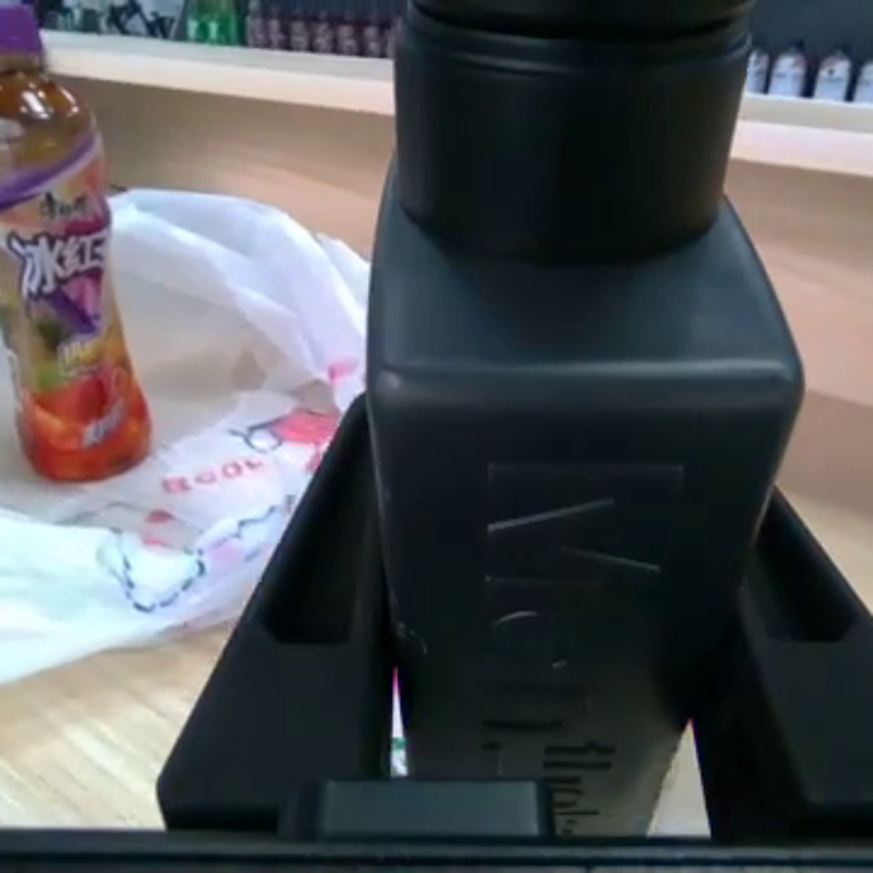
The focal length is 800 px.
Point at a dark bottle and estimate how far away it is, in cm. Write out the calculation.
Pixel: (585, 377)
Edges: (372, 417), (794, 417)
Span in pixels = 794 - 372 = 422 px
Physical span ≈ 3.3 cm
Distance from the camera = focal length · physical span / span in pixels = 800 · 3.3 / 422 = 6.3 cm
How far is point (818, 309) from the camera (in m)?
0.513
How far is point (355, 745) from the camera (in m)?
0.070
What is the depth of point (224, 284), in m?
0.479
